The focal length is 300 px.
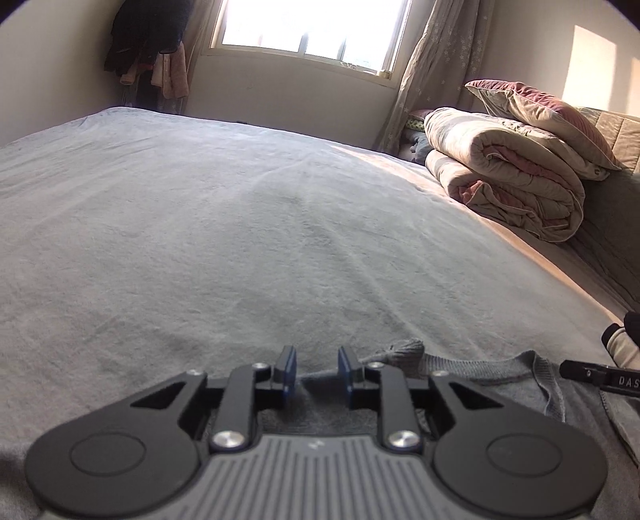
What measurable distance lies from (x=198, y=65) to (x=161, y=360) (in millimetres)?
2412

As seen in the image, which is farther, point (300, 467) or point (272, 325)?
point (272, 325)

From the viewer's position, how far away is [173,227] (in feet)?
0.931

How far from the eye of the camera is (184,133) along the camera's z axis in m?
0.737

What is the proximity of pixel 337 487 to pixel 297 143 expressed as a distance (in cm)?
96.3

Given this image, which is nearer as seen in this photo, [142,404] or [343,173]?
[142,404]

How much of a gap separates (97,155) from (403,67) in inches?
84.53

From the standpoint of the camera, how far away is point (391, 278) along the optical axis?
0.987 ft

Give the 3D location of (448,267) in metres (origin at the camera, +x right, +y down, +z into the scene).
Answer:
(0.173, -0.019, 0.363)

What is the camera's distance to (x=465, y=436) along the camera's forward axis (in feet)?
0.176

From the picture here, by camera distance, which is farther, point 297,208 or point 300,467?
point 297,208

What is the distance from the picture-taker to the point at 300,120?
1.974 m

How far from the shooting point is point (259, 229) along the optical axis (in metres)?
0.323

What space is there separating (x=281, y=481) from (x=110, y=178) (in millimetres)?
483

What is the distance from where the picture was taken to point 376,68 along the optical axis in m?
1.873

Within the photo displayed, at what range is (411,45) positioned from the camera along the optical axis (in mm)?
1627

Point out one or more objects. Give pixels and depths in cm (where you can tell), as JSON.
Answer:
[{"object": "window", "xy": [312, 28]}, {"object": "pillow", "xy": [539, 116], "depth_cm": 63.2}, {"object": "bed", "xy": [239, 223], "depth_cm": 32.3}, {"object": "grey sweater", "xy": [499, 384], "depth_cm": 19.9}]

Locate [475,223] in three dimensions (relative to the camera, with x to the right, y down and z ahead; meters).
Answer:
(0.369, -0.135, 0.610)
